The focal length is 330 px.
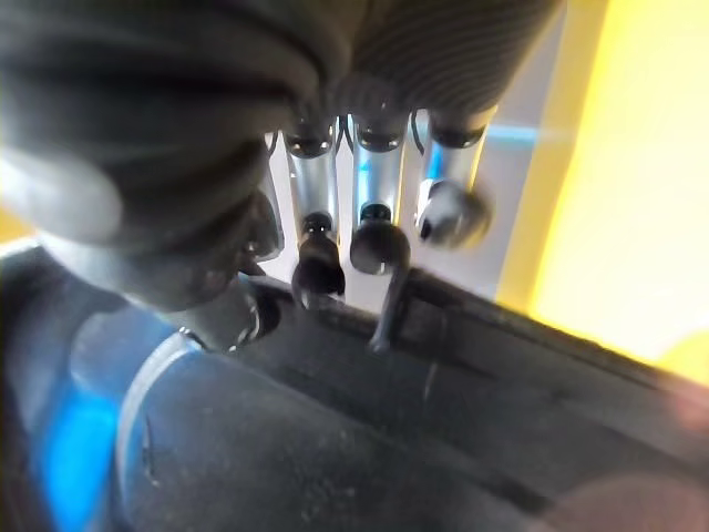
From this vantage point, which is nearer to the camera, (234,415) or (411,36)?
(411,36)

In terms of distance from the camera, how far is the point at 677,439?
3.77 inches

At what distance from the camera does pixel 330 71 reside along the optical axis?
5.0 cm

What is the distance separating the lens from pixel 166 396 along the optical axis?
4.87 inches

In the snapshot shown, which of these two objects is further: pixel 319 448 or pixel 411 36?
pixel 319 448

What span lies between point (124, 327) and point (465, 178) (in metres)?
0.142

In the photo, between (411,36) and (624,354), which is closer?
(411,36)

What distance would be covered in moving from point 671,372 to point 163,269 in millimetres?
139

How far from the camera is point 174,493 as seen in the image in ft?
0.377

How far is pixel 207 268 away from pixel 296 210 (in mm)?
64

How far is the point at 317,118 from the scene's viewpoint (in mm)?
87

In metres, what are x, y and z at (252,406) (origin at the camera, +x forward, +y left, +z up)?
(0.116, 0.033, -0.044)

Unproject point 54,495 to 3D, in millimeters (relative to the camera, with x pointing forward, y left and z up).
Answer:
(121, 106, -79)

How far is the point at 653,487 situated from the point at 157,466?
156 mm

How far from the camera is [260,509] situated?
109mm

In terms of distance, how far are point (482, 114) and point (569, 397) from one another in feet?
0.284

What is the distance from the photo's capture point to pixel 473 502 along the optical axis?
0.100m

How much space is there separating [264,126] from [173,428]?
0.115m

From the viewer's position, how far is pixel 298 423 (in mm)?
113

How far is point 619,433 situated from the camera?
99 mm

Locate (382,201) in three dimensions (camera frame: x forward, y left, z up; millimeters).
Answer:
(123, -13, 29)
